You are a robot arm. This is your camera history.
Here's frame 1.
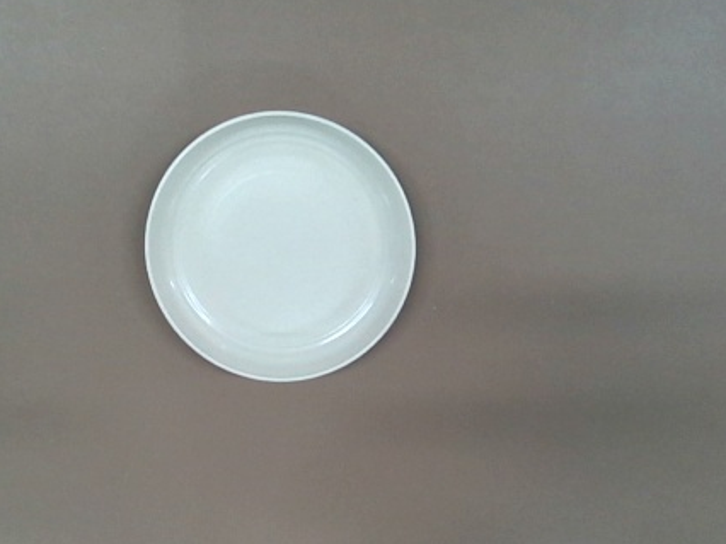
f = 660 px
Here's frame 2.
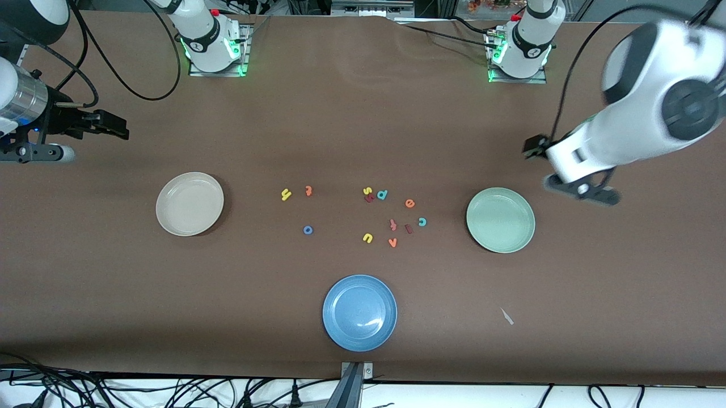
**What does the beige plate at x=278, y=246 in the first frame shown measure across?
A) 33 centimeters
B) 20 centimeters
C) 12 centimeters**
B

